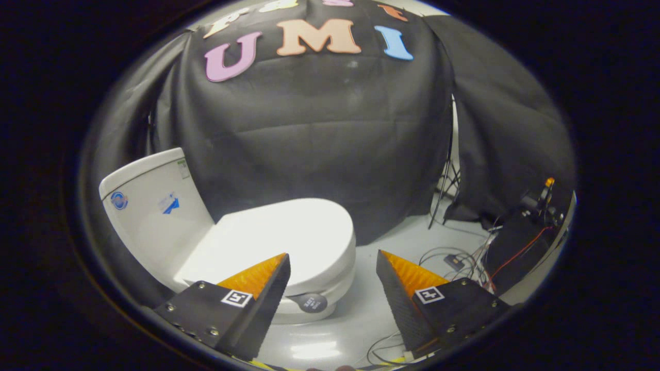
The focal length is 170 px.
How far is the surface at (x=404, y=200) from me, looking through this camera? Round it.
about 32 inches
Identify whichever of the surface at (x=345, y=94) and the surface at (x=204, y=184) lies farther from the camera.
the surface at (x=204, y=184)
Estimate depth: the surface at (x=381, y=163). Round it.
about 28 inches
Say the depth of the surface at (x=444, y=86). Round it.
about 23 inches
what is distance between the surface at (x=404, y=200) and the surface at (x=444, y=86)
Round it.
about 30 inches
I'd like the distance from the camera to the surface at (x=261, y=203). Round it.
about 29 inches
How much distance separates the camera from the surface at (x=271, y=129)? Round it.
about 24 inches
